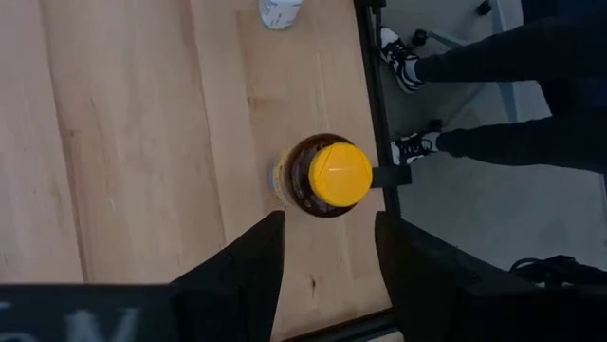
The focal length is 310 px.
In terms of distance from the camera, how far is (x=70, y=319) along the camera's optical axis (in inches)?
1.39

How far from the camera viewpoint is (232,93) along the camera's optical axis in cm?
34.2

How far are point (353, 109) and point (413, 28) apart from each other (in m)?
1.20

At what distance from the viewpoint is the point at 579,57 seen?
2.340 feet

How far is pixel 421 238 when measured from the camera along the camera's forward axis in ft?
0.27

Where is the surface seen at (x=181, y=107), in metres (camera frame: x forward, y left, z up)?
(0.327, 0.132, 0.071)

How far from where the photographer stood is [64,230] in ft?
0.97

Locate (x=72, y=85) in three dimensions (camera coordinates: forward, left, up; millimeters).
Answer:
(300, 230, 88)

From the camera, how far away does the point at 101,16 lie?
0.31m

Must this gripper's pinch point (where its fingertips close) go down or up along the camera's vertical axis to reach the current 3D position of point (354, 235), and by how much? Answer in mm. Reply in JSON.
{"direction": "down", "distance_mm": 56}

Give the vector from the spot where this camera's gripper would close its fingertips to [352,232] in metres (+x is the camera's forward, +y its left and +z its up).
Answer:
(0.268, -0.047, -0.052)

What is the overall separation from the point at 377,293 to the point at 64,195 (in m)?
0.36

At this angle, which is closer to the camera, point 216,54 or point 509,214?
point 216,54

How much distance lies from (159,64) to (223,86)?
2.68 inches

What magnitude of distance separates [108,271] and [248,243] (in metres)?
0.30

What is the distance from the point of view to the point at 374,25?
1.287 feet

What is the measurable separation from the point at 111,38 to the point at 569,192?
208.7 centimetres

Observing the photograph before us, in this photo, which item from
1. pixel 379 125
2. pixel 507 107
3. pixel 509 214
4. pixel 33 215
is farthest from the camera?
pixel 509 214

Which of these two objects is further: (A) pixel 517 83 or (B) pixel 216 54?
(A) pixel 517 83

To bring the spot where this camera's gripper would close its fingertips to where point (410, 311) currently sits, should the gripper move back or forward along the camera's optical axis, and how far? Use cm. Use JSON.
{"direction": "back", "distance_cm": 2.9}

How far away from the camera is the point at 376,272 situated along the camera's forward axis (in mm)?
386

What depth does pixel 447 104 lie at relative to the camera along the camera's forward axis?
135.3cm

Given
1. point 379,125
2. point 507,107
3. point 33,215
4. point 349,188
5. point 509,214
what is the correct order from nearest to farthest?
1. point 349,188
2. point 33,215
3. point 379,125
4. point 507,107
5. point 509,214

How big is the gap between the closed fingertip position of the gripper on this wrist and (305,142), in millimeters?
158

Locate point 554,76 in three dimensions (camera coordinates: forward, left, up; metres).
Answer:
(0.793, -0.649, 0.255)

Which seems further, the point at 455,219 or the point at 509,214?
the point at 509,214

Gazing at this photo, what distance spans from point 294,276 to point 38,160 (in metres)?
0.28
